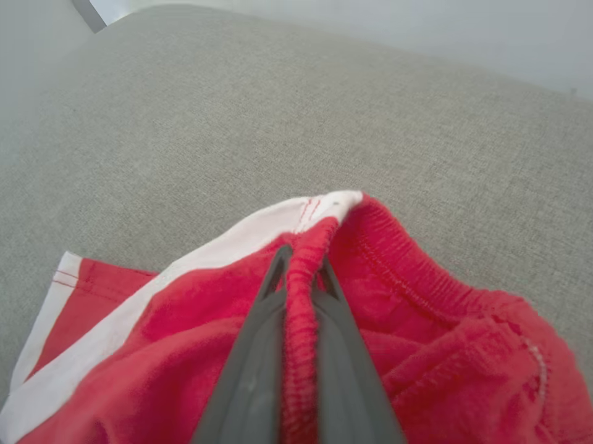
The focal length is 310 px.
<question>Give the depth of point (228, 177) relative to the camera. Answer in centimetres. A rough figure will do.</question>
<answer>13 centimetres</answer>
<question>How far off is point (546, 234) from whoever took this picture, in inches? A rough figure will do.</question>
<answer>4 inches</answer>
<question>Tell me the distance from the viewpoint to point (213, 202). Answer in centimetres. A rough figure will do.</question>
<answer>13 centimetres</answer>
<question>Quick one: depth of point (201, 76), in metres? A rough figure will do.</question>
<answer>0.16 metres</answer>
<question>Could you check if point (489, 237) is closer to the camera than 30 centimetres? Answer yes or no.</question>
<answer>Yes</answer>
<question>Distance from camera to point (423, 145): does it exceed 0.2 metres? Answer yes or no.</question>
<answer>No</answer>
